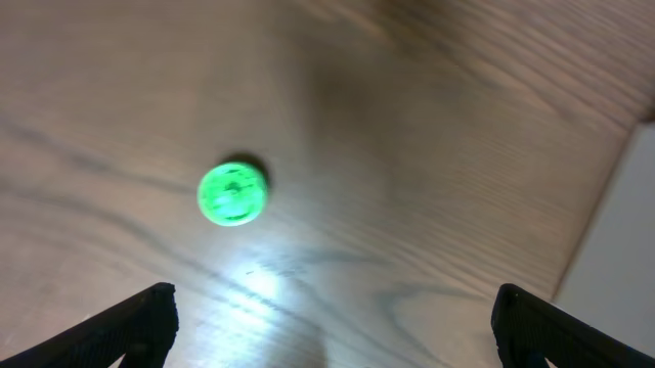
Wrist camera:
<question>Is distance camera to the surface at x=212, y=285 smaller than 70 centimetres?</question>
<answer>yes</answer>
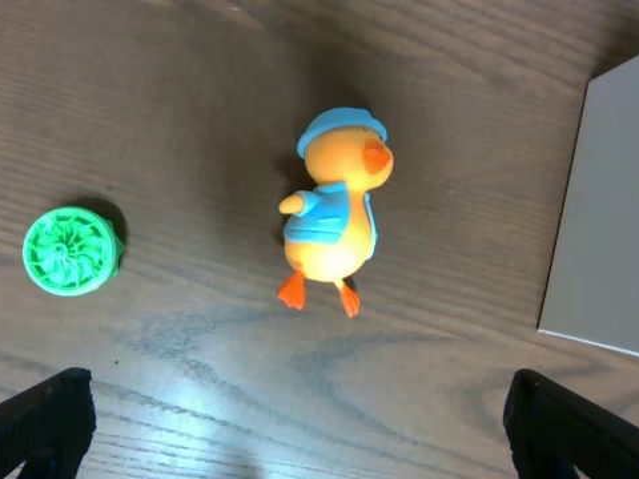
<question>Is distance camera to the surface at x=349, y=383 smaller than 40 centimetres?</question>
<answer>yes</answer>
